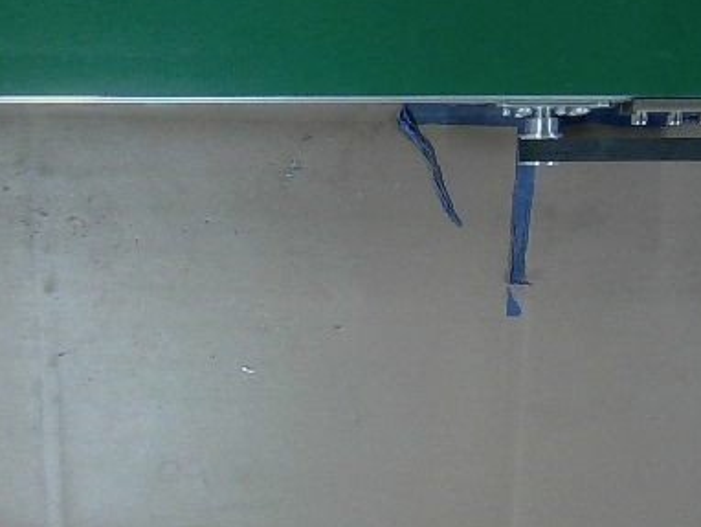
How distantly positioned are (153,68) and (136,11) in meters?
0.024

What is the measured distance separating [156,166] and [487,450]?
0.229 m

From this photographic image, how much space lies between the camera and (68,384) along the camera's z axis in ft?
1.527

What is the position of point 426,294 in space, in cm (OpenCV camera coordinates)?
(4.0, 1.6, 44.6)

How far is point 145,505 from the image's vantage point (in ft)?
1.544

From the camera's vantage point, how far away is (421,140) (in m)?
0.435

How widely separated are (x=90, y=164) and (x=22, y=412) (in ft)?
0.459

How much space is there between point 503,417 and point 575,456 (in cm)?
4.5

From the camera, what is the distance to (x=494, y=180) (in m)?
0.436

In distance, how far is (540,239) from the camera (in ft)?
1.436

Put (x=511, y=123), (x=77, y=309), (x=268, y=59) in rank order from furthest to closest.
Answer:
(x=77, y=309) → (x=511, y=123) → (x=268, y=59)

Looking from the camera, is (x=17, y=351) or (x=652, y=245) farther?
(x=17, y=351)

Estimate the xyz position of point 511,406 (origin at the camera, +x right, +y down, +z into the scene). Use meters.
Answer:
(0.086, 0.077, 0.449)

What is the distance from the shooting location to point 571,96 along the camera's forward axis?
0.359 meters

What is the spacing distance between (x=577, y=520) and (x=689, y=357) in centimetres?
10.7

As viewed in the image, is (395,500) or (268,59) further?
(395,500)

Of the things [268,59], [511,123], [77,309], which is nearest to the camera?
[268,59]

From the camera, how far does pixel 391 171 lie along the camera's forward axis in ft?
1.443

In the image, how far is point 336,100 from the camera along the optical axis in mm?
368

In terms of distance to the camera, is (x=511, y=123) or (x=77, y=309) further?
(x=77, y=309)

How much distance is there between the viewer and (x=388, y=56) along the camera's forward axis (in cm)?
36.4

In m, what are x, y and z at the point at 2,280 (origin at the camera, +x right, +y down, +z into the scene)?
(-0.183, 0.009, 0.461)

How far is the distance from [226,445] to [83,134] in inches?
7.00
